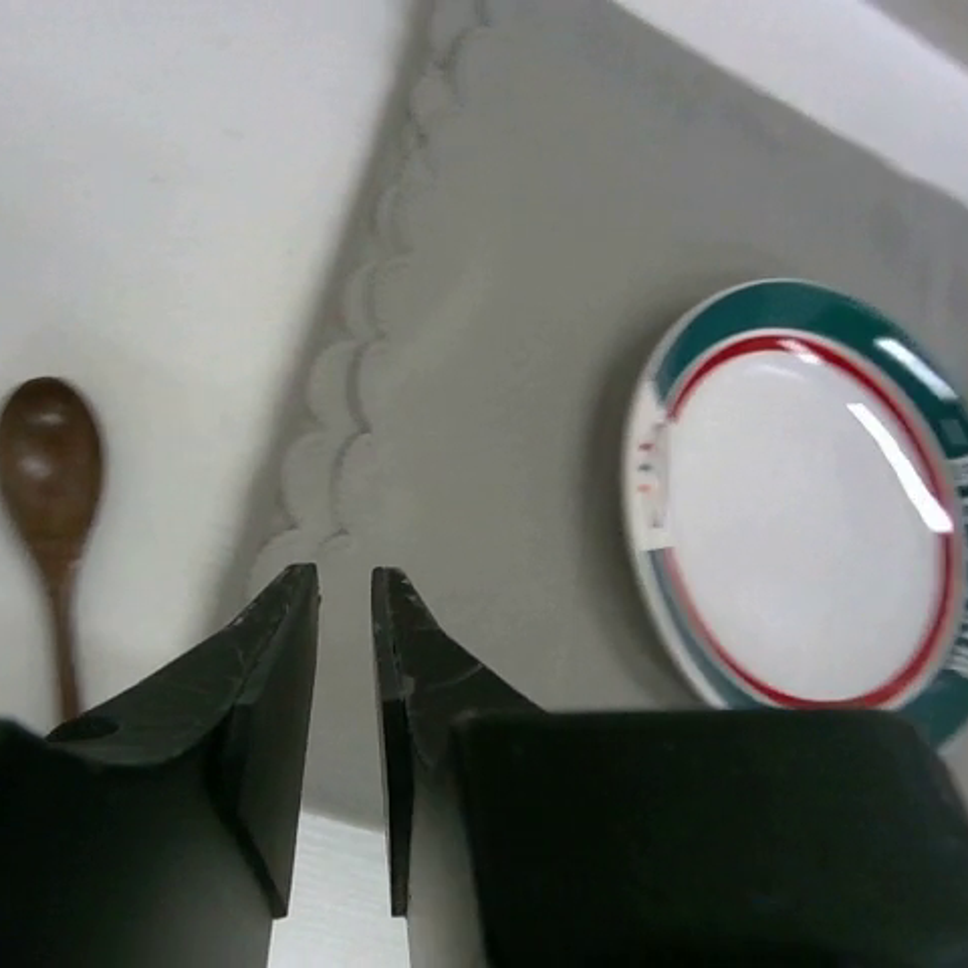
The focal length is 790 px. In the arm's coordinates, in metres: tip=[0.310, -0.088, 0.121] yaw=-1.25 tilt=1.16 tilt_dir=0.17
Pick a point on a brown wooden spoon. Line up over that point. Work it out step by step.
Brown wooden spoon: at (49, 485)
Going straight down, the gripper lands at: (256, 627)
Offset right in the picture ≈ -0.065 m
Offset up in the picture ≈ 0.039 m
Picture right, in the arm's axes = (cos(yaw), sin(yaw)) = (cos(-1.25), sin(-1.25)) = (0.315, -0.949)
Picture up, in the arm's axes = (-sin(yaw), cos(yaw)) = (0.949, 0.315)
Move = offset right × picture right + offset up × picture up = -0.065 × (0.315, -0.949) + 0.039 × (0.949, 0.315) = (0.017, 0.074) m
Target = tip + move = (0.310, -0.088) + (0.017, 0.074) = (0.327, -0.014) m
Length of the move = √(0.017² + 0.074²) = 0.076 m
Lined up already (within 0.02 m)? 0.076 ≥ 0.02, so no
